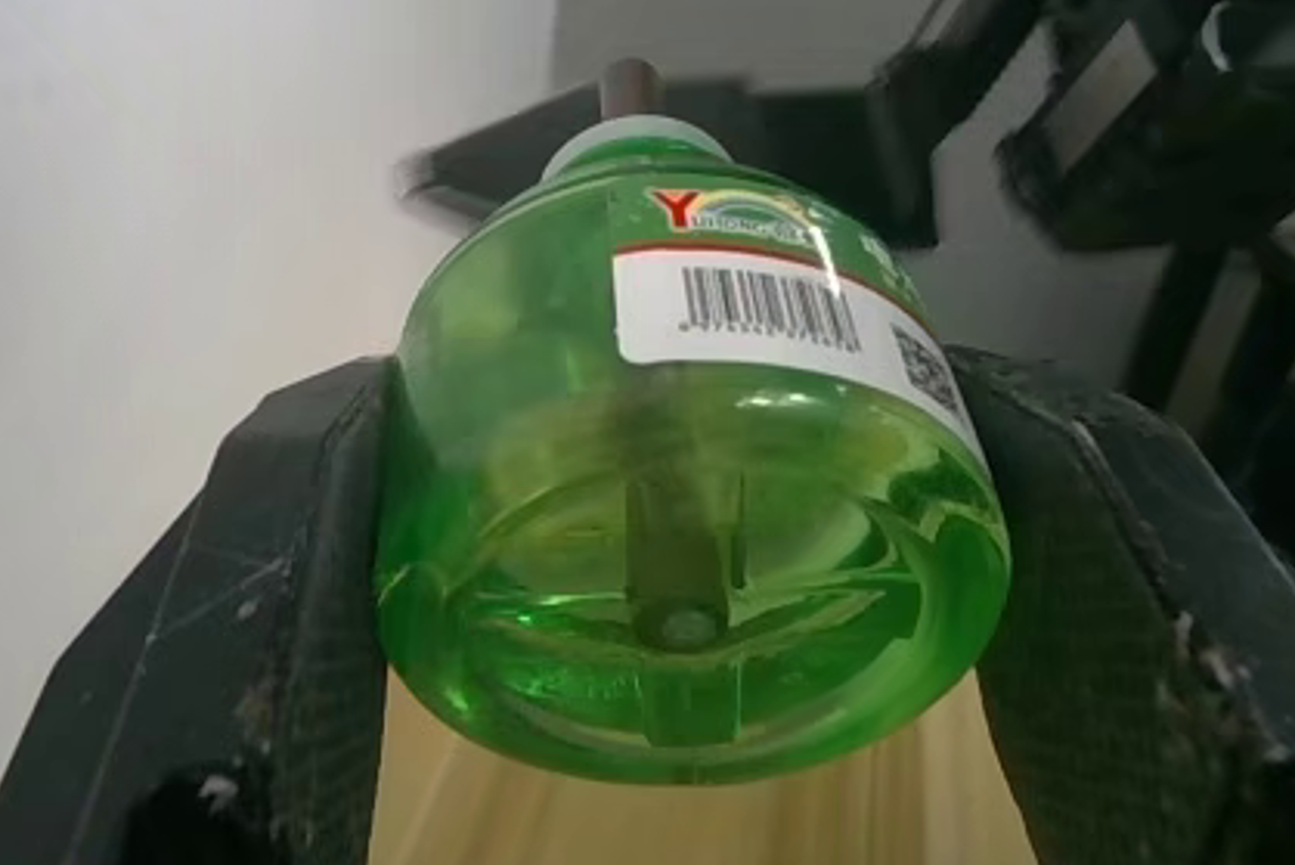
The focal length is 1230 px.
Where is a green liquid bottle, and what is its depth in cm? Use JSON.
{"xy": [692, 510], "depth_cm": 7.7}
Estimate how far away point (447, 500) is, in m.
0.078
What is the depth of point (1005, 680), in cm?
8.5
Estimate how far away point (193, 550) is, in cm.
7.0
